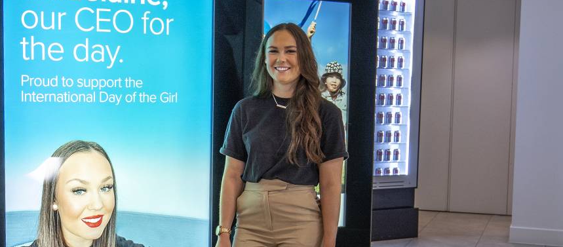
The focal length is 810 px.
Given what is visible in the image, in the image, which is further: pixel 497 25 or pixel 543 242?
pixel 497 25

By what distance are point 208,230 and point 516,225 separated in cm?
603

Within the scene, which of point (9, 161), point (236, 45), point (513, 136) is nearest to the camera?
point (9, 161)

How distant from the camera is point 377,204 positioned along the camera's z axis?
28.3 feet

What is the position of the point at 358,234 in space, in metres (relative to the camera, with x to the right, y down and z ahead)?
(0.60, 0.87, 6.39)

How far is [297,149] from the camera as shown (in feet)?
10.3

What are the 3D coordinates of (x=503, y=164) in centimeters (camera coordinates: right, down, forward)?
(282, 54, 1085)

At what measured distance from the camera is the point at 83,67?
3.14 meters

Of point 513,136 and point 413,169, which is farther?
point 513,136

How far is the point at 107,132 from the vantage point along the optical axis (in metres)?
3.20

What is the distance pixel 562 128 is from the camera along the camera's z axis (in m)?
8.67

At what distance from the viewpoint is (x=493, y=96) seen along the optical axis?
10.9 metres

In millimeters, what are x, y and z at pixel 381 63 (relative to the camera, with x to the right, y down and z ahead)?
(983, -600, 8352)

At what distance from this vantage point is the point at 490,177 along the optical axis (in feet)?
35.8

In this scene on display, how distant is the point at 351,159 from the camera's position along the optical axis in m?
6.31

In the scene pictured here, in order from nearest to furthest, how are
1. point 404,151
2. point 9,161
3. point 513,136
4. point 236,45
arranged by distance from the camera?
point 9,161, point 236,45, point 404,151, point 513,136

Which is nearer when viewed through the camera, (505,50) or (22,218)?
(22,218)

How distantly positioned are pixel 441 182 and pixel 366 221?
4.89m

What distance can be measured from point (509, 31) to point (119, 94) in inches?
333

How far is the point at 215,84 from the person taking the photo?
138 inches

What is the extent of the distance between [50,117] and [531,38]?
6660 mm

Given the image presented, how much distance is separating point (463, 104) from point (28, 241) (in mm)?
8635

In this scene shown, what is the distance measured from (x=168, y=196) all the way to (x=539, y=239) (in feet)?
20.6
